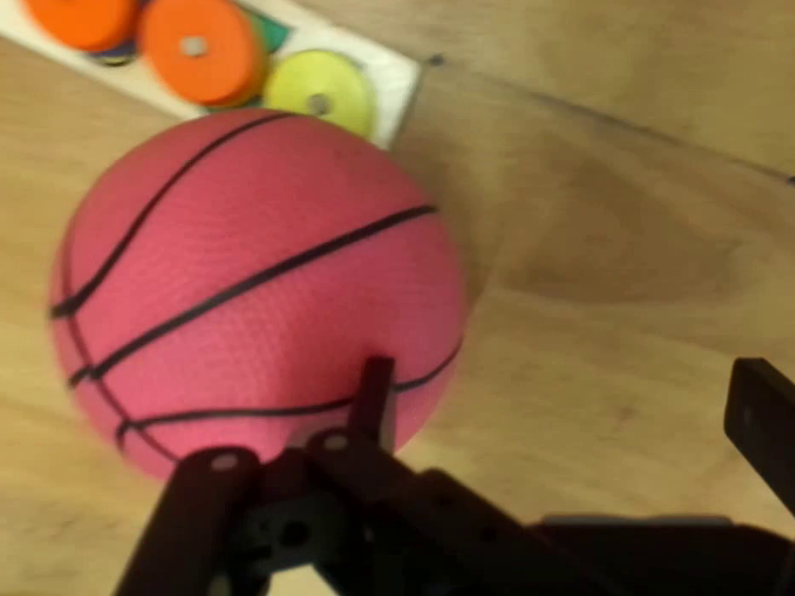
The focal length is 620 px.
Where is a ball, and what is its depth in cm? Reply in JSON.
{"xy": [256, 265], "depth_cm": 14.2}
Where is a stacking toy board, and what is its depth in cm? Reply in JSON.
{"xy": [342, 66], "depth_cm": 21.0}
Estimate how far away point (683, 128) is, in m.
0.238
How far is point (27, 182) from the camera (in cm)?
24.7
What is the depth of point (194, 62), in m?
0.201
